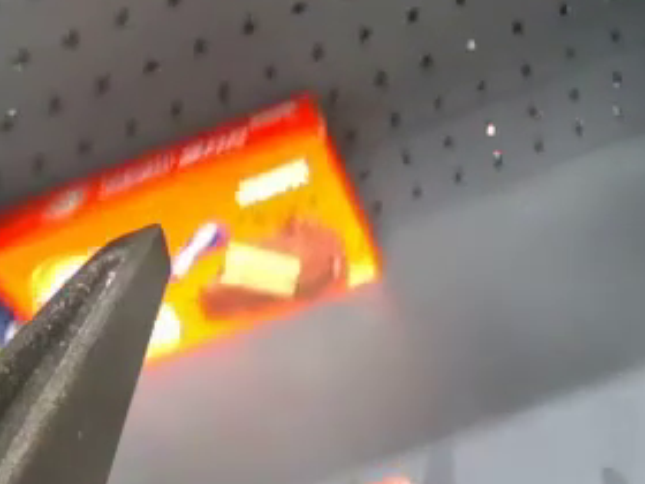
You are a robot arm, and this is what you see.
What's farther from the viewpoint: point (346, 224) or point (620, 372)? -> point (346, 224)
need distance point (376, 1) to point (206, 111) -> ~3.9 inches
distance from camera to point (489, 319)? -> ~14.9 inches
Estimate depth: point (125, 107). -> ~15.0 inches
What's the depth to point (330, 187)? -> ~15.4 inches
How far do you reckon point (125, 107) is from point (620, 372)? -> ~10.3 inches
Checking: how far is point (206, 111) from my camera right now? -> ~15.4 inches
